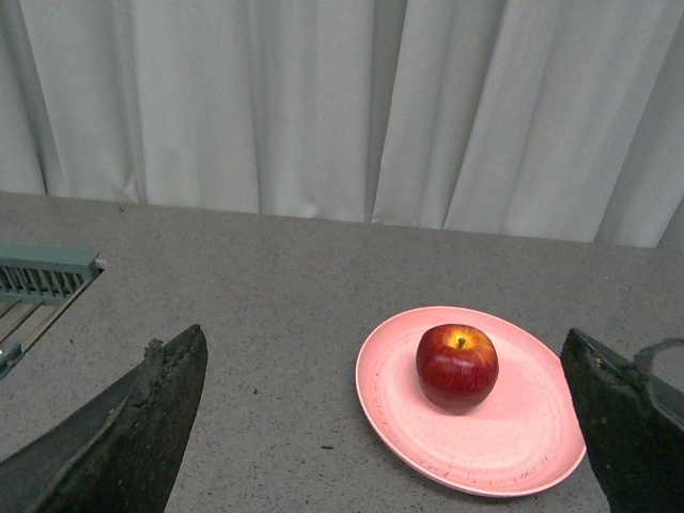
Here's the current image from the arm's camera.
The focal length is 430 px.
**Question:** Which side edge, right or left, would the apple near x=456, y=360 leave the frame through if it took the shortest horizontal path out?
**Answer:** right

**Question:** Would you disagree or agree that, from the camera's view, the apple near x=456, y=360 is not on the gripper's left?
**Answer:** agree

